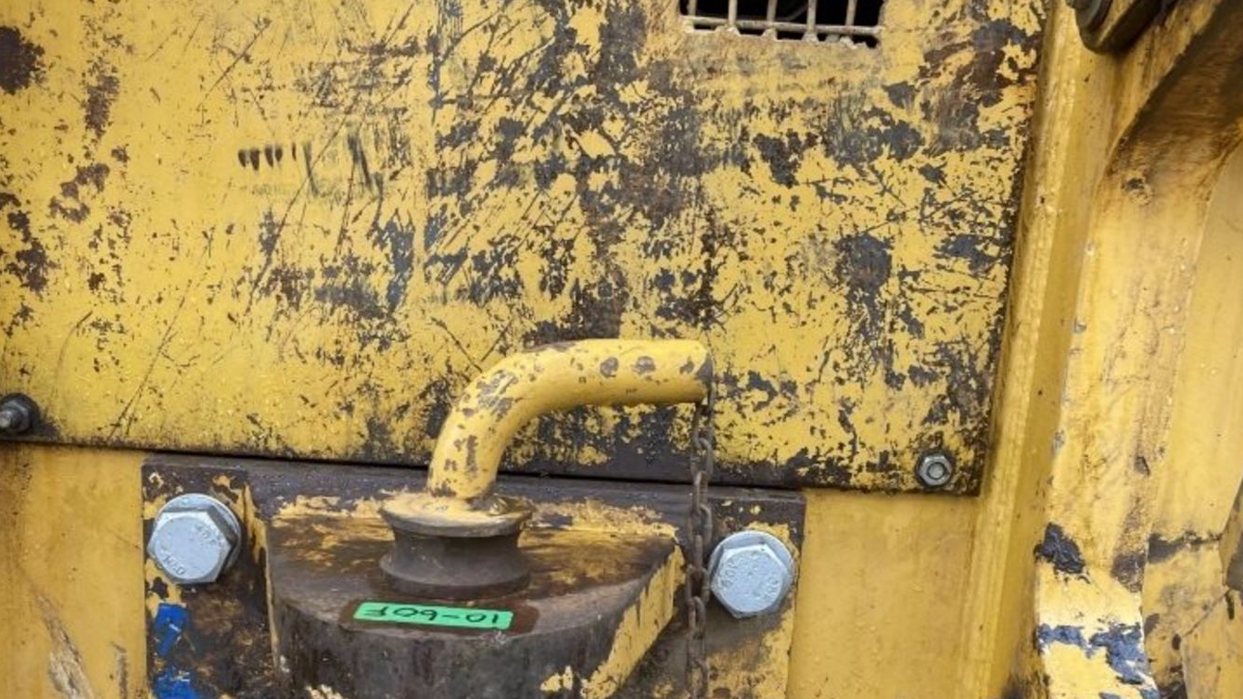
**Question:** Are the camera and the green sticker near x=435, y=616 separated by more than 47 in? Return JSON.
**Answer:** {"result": false}

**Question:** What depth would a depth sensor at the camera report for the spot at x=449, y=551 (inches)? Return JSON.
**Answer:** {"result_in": 35.5}

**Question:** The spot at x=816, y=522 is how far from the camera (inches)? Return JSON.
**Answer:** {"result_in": 42.0}

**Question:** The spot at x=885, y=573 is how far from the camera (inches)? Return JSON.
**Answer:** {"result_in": 42.5}

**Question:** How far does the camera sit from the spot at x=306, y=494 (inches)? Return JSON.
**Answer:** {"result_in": 41.1}

